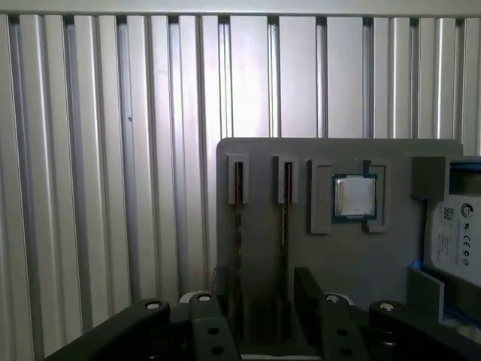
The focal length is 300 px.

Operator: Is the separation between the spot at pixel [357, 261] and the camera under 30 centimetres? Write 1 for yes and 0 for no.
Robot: 1
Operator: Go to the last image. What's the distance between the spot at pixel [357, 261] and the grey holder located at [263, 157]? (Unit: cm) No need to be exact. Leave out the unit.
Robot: 12
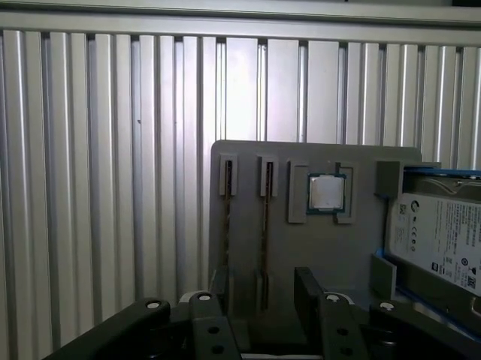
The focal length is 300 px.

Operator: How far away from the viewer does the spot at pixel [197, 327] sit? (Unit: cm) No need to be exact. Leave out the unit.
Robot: 9
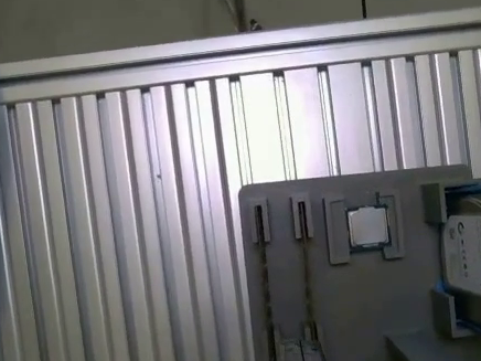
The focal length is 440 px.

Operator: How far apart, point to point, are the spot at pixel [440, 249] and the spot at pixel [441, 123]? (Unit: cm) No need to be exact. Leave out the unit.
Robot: 11
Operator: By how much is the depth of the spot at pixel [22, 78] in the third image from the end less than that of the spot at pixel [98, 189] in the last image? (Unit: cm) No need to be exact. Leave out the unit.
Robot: 17
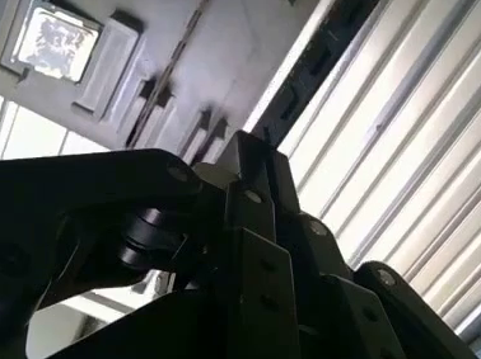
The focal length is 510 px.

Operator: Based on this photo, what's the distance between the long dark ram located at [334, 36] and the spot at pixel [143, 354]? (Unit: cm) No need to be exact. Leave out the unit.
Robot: 10
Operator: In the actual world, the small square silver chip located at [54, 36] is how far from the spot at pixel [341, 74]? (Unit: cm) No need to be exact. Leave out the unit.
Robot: 15
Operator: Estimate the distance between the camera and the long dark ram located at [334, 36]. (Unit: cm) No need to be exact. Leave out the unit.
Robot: 14
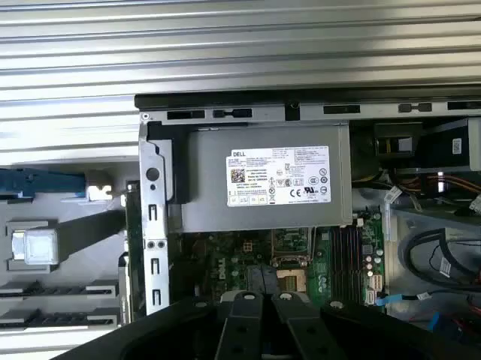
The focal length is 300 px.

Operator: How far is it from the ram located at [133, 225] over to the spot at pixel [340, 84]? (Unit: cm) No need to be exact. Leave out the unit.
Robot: 30
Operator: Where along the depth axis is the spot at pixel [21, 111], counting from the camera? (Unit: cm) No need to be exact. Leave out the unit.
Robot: 38
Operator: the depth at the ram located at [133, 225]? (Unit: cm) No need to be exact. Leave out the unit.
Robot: 31
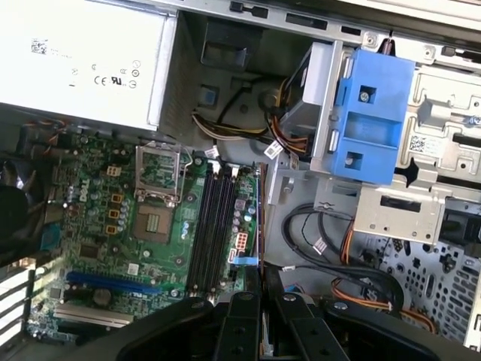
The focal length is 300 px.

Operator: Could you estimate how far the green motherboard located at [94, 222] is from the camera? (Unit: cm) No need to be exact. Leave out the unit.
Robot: 34
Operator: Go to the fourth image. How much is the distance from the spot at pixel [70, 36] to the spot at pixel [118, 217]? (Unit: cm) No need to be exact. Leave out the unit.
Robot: 19
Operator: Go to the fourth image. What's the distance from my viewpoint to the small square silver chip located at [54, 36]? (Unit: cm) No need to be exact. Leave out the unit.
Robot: 26
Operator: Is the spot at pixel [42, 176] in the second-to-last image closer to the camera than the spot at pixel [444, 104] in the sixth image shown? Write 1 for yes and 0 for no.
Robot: 0
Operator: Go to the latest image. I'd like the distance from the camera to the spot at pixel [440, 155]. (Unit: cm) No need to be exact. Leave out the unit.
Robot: 20
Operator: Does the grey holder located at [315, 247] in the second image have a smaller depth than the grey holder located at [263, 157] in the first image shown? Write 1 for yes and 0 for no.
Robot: 0
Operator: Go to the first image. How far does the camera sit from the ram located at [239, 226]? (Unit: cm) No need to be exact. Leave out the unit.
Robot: 23
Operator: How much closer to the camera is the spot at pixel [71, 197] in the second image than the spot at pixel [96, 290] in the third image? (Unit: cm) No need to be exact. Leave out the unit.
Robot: 11
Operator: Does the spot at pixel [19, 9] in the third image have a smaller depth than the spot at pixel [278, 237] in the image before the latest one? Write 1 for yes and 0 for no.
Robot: 0
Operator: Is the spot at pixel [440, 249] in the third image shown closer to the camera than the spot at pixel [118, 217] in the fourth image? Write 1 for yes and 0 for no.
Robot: 0
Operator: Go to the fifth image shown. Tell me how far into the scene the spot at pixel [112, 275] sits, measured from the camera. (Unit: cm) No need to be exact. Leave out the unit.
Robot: 37
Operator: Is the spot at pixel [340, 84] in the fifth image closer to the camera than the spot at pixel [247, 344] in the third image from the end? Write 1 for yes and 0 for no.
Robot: 0
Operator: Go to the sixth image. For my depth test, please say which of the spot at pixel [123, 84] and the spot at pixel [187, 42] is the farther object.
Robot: spot at pixel [187, 42]
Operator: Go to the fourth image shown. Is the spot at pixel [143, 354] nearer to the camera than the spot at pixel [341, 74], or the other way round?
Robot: spot at pixel [143, 354]
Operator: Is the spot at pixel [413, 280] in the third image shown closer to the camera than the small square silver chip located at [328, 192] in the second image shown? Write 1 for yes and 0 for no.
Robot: 0
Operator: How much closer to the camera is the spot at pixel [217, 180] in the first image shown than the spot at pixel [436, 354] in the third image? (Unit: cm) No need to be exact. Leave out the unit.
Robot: 7
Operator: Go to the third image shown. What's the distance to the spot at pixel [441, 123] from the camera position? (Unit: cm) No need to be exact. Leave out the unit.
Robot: 38
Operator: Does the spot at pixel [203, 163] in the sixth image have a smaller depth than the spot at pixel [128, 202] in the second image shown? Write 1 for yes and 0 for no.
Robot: 0
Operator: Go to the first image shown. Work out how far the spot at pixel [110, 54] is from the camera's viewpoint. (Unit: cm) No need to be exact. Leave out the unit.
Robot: 23
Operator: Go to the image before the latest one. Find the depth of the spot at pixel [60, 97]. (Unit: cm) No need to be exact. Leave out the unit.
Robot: 38
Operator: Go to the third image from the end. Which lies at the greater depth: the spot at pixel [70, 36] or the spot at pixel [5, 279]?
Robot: spot at pixel [70, 36]
